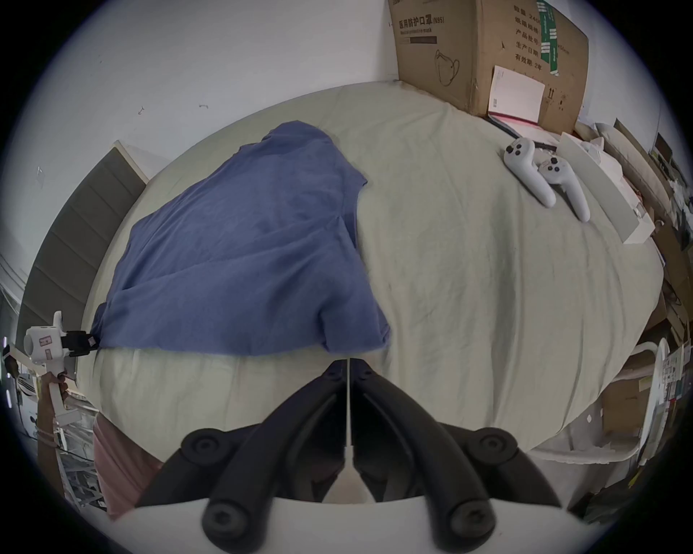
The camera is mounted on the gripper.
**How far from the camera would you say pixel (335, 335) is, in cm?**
15.4 centimetres.

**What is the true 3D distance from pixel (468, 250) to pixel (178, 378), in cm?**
34.0 centimetres.

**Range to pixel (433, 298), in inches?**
6.4 inches.

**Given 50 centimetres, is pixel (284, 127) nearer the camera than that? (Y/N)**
Y.

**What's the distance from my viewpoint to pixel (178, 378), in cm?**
16.2 centimetres.

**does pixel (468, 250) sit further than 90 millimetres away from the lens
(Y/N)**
Y.

